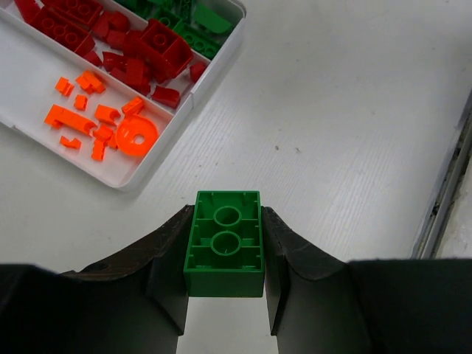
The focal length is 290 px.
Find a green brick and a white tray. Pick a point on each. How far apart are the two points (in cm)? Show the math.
Green brick: pixel (223, 267), depth ≈ 12.2 cm
White tray: pixel (33, 60), depth ≈ 34.5 cm
Difference in the image plane ≈ 30.2 cm
Depth difference = 34.5 − 12.2 = 22.3 cm
Distance = √(difference in the image plane² + depth difference²) = √(30.2² + 22.3²) = 37.5 cm
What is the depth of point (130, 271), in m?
0.070
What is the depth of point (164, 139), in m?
0.329
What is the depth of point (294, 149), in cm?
36.8
